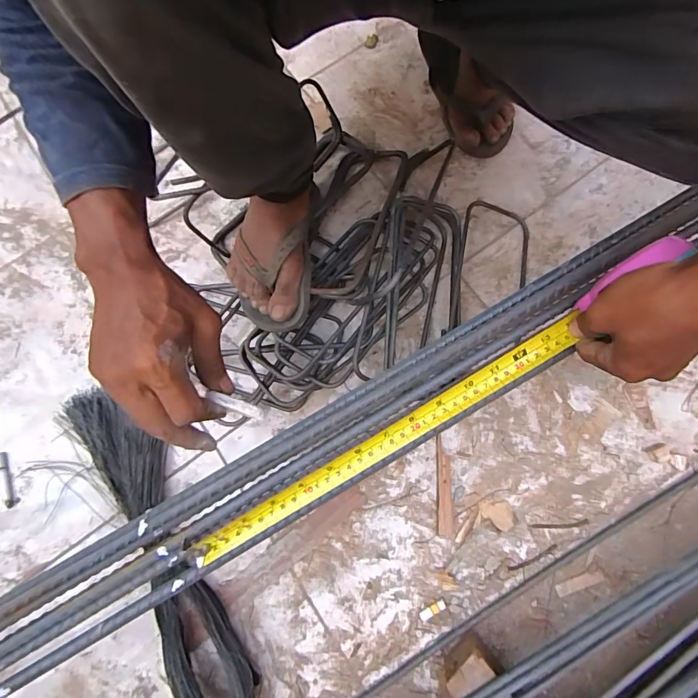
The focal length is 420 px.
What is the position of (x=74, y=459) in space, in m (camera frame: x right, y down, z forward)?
(-0.339, 0.134, 0.581)

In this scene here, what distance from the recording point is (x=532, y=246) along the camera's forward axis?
22.61 inches

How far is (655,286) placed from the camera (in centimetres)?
24.0

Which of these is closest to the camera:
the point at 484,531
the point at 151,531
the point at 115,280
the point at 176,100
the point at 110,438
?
the point at 176,100

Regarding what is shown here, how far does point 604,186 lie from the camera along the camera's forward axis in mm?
582

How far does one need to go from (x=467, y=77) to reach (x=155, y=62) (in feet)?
1.546

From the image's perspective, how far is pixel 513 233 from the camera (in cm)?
58.3

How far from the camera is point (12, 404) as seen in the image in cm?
62.2

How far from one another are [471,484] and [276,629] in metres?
0.286

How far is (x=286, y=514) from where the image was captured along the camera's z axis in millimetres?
351

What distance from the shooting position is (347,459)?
34.7 centimetres

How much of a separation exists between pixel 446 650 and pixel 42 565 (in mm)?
500

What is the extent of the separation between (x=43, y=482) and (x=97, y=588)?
298 mm

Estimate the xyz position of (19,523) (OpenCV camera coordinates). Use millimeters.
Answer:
(-404, 214, 588)

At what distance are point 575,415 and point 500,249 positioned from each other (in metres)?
0.249

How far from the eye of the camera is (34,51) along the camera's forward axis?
0.294 meters

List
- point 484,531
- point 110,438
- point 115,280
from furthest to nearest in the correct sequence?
point 110,438 → point 484,531 → point 115,280

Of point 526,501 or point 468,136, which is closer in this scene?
point 526,501

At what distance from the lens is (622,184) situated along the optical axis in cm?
57.9

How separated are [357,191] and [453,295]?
21.5 centimetres

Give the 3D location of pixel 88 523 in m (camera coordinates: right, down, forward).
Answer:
(-0.320, 0.214, 0.581)

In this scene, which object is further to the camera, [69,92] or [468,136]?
[468,136]

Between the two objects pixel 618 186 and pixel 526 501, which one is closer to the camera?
pixel 526 501
